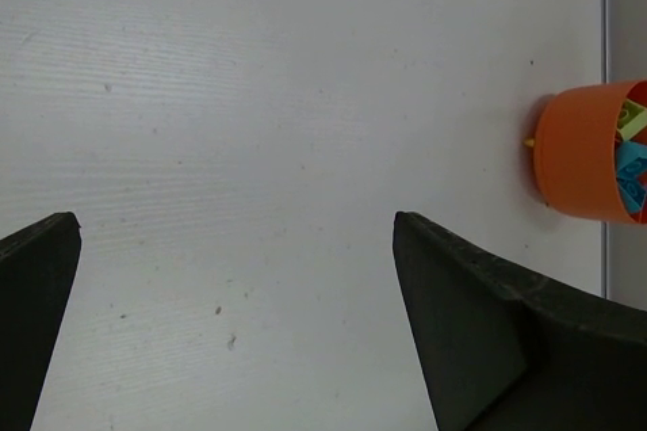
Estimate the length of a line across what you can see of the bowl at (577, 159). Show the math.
Physical span ≈ 13.9 cm
Edges: (597, 86), (605, 220)
Apparent span = √((605 − 597)² + (220 − 86)²) = 134 px
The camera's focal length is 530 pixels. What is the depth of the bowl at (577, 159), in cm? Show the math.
Distance = focal length × physical span ÷ apparent span = 530 × 13.9 ÷ 134 = 55.0 cm
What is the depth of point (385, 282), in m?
0.475
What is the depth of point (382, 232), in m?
0.473
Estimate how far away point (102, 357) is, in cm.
33.9
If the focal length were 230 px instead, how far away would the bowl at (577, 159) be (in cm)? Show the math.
Distance = focal length × physical span ÷ apparent span = 230 × 13.9 ÷ 134 = 23.9 cm
